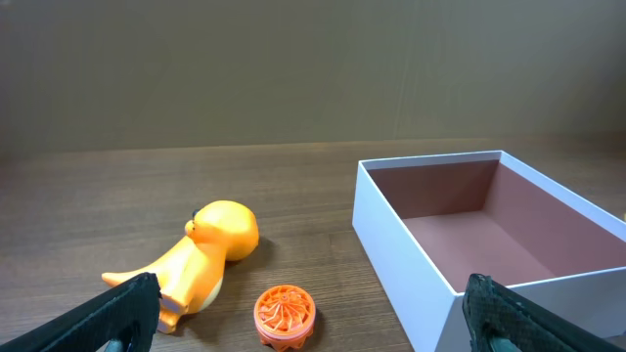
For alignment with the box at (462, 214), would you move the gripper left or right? right
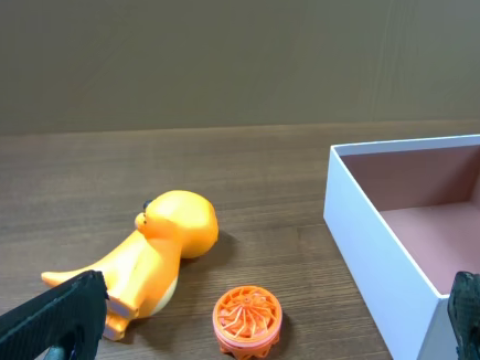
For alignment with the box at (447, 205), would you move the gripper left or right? right
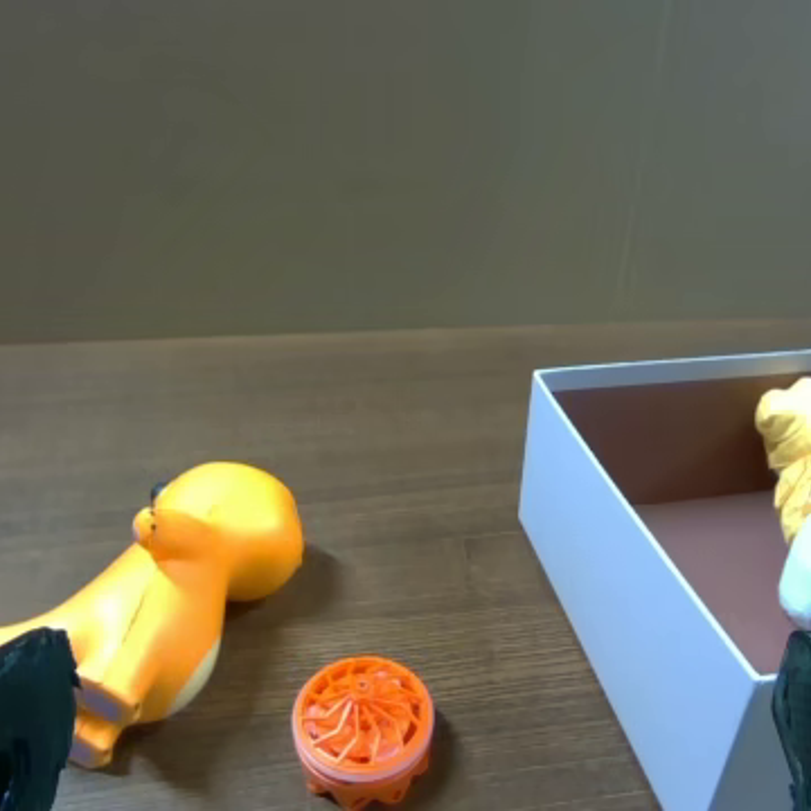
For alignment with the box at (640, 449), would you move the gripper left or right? right
